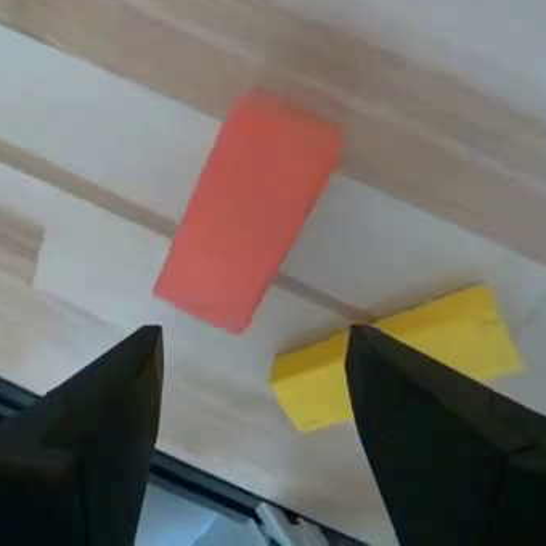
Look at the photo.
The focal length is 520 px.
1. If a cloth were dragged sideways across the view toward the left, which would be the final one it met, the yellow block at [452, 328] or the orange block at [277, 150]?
The orange block.
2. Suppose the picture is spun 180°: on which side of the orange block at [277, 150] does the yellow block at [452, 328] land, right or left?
Left.
